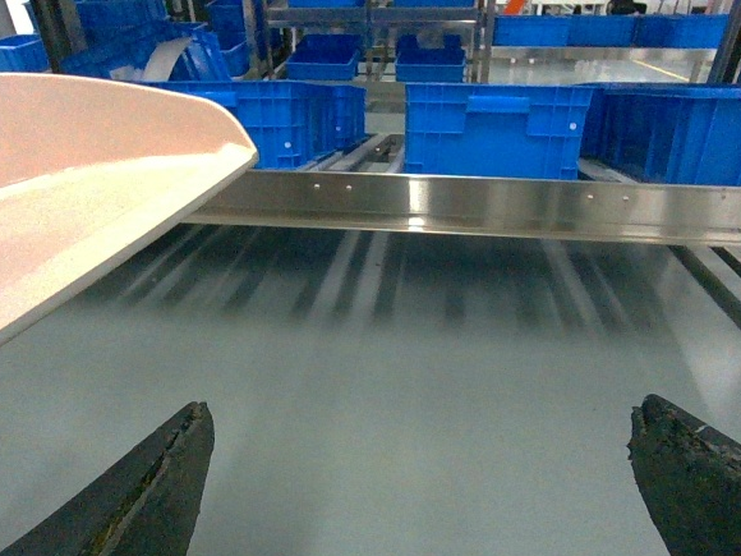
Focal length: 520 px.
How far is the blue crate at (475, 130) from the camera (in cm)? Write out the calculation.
Physical size ≈ 31.5 cm
Endpoints: (406, 130), (582, 132)
Size in the image = √((582 - 406)² + (132 - 130)²) = 176 px
Depth = focal length · physical size / size in the image = 520 · 31.5 / 176 = 93.1 cm
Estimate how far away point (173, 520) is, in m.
0.08
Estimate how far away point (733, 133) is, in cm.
87.3
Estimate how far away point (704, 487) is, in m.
0.08
